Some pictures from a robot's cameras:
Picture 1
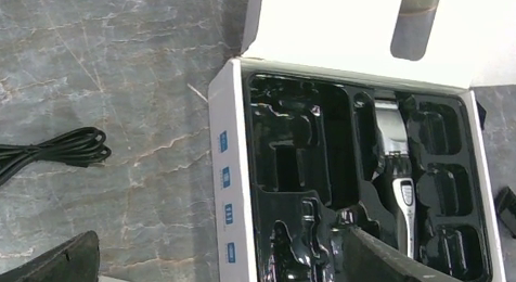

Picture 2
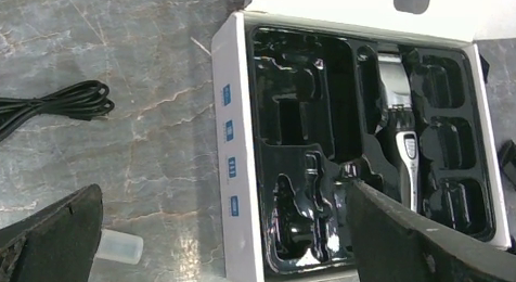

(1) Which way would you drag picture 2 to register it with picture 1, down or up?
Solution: Down.
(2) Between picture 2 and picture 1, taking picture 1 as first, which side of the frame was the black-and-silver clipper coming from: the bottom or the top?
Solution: The bottom.
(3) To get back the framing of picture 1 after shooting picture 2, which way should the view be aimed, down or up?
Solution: Up.
